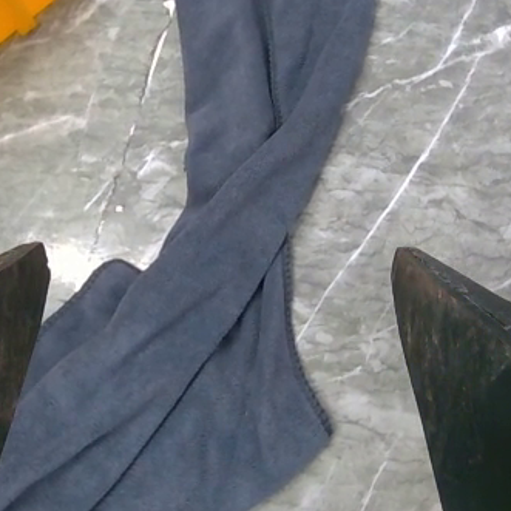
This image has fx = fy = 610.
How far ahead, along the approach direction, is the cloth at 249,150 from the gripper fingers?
Still 6.9 inches.

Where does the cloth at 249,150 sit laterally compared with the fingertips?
Best guess: 0.5 inches right.

